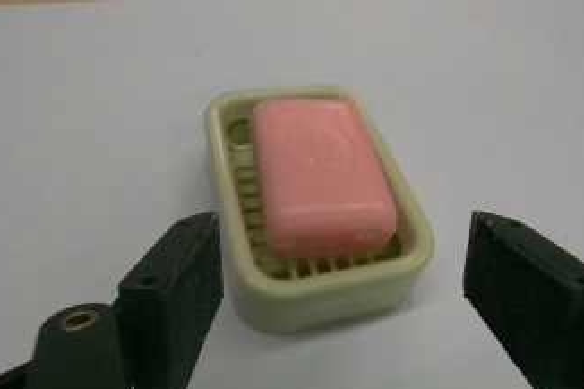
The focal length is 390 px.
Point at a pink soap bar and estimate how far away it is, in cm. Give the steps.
Pixel: (323, 176)
Edges: (261, 185), (380, 166)
Size in the image = √((380 - 261)² + (185 - 166)²) = 121 px
Real size ≈ 5.2 cm
Depth = focal length · real size / size in the image = 390 · 5.2 / 121 = 16.8 cm
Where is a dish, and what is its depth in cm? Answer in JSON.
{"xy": [321, 302], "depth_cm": 15.0}
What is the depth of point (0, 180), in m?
0.194
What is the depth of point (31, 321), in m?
0.154
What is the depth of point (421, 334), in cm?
16.8
